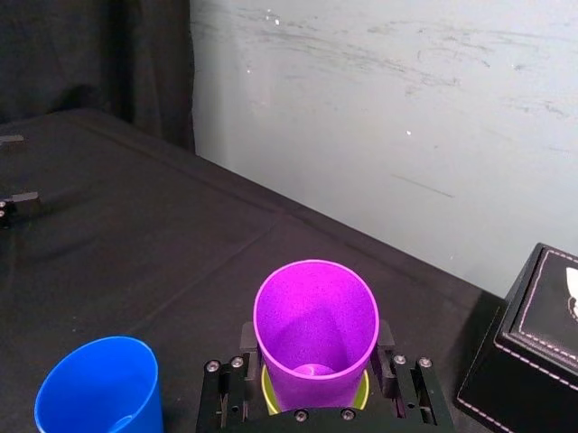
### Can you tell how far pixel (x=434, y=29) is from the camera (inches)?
Depth: 20.9 inches.

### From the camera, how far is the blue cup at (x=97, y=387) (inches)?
About 9.3 inches from the camera.

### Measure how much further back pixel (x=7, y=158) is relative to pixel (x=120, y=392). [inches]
By about 12.5 inches.

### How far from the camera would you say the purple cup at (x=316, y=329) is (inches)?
I'd say 7.9 inches.

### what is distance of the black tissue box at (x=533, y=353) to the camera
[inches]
Depth: 8.6 inches.

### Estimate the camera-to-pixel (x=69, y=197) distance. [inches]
It's about 19.4 inches away.

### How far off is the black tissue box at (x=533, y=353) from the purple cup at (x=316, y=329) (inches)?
roughly 5.4 inches

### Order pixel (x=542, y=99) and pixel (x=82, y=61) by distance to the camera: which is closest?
Looks like pixel (x=542, y=99).

